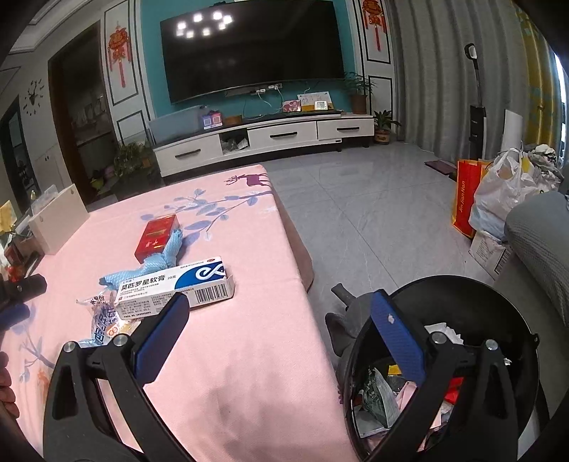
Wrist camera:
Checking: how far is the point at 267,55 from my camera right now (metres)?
Its depth is about 1.51 m.

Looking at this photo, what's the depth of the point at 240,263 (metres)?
Around 0.26 m.

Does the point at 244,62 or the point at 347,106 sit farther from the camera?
The point at 347,106, I'd say.

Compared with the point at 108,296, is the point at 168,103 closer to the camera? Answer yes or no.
No.

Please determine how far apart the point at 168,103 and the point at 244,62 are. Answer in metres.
The distance is about 0.80 m.

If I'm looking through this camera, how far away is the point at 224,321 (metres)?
It's 0.19 m away.

